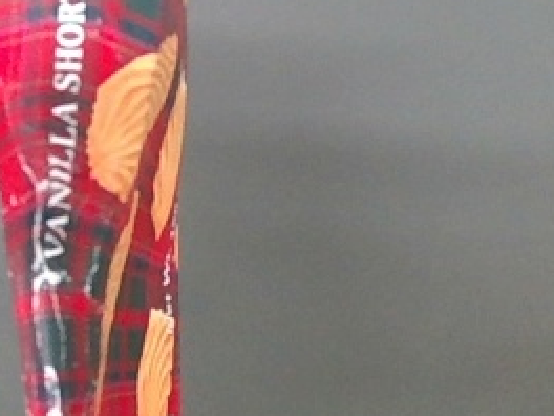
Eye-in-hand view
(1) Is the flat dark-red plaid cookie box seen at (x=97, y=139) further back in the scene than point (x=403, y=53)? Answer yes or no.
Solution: No
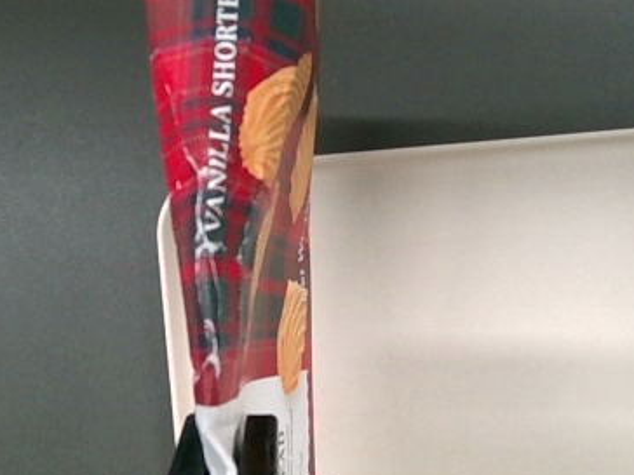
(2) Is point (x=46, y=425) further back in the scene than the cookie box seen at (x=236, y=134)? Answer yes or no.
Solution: Yes
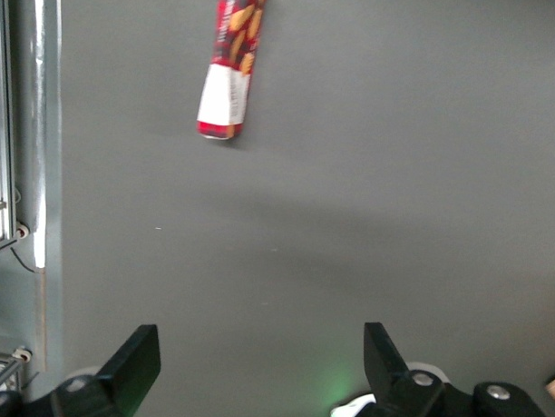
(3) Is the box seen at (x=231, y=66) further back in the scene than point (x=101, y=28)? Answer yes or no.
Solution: No
